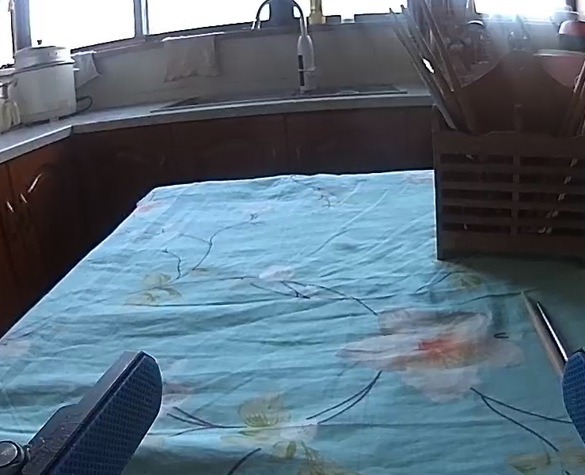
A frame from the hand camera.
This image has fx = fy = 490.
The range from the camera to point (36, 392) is 27.4 cm.
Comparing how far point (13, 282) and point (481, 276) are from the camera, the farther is point (13, 282).
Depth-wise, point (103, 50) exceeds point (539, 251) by 149.6 cm.
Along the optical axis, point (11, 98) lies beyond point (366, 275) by 119.4 cm.
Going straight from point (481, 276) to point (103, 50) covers 197.3 cm.
